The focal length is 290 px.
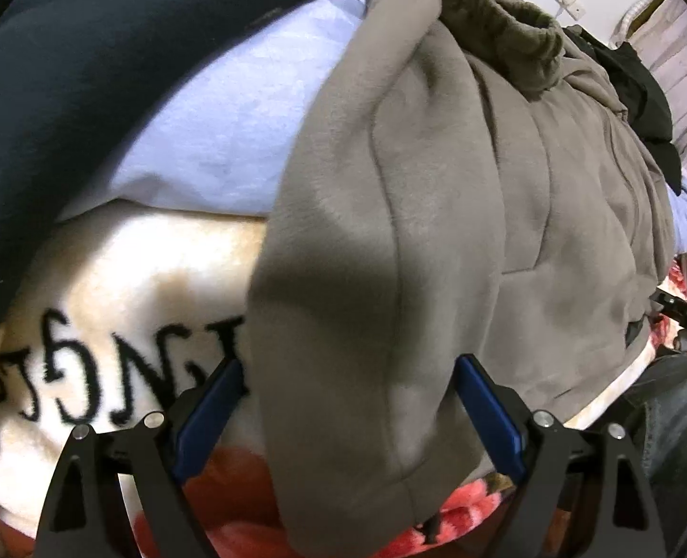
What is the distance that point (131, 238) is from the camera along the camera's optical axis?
3.58 inches

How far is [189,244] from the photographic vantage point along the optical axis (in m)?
0.098

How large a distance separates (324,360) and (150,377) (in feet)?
0.231

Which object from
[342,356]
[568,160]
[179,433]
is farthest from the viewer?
[568,160]

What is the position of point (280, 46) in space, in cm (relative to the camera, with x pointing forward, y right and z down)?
(7.1, -2.1, -7.6)

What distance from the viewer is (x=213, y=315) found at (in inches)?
3.92

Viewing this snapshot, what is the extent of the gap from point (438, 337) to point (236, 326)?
7.1cm

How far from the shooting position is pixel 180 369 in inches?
3.74

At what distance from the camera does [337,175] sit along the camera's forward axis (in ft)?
0.257

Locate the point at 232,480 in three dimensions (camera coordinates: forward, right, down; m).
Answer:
(0.089, -0.044, 0.079)

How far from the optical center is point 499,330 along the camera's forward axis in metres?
0.111

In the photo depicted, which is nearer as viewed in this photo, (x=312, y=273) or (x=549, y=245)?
(x=312, y=273)

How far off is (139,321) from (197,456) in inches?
2.20

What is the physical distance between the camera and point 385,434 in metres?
0.091

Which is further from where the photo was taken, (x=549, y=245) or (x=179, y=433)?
(x=549, y=245)

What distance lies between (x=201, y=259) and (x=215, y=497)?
94 millimetres

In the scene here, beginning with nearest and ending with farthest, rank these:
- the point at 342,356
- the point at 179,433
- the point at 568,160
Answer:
the point at 179,433, the point at 342,356, the point at 568,160

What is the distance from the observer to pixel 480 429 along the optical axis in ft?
0.261

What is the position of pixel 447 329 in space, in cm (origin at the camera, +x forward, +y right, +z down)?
(9.2, 3.5, 1.7)

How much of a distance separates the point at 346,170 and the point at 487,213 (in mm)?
50

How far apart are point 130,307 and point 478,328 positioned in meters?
0.133

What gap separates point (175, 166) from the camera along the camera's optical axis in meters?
0.075
